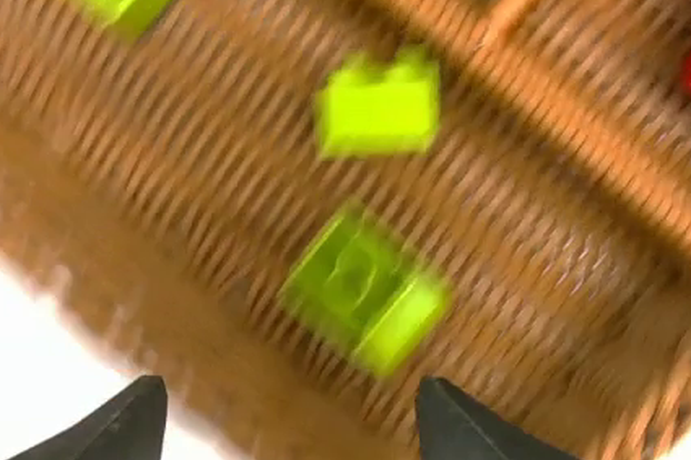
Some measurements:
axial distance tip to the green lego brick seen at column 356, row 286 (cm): 5.6
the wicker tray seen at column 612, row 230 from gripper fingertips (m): 0.128
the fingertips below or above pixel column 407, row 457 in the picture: above
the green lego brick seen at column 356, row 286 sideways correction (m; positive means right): 0.021
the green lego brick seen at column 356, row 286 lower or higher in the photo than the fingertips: higher
